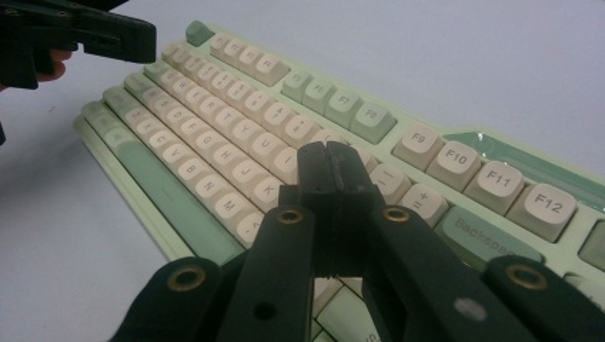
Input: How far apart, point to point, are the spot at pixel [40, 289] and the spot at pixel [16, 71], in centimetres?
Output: 12.8 centimetres
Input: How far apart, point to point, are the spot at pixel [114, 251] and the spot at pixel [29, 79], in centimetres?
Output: 11.5 centimetres
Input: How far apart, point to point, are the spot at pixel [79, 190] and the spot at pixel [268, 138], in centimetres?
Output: 15.2 centimetres
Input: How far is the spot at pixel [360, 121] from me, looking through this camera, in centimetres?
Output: 16.2 centimetres
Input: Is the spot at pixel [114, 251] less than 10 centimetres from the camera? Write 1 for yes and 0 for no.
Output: 0
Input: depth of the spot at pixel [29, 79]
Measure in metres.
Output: 0.184 metres
